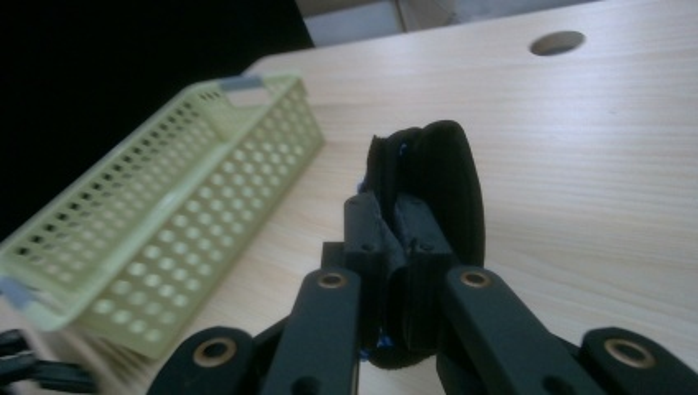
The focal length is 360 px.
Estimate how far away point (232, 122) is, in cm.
47.5
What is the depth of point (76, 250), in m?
0.388
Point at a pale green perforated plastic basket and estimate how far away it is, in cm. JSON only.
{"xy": [148, 275], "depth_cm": 25.8}
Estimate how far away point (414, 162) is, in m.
0.118
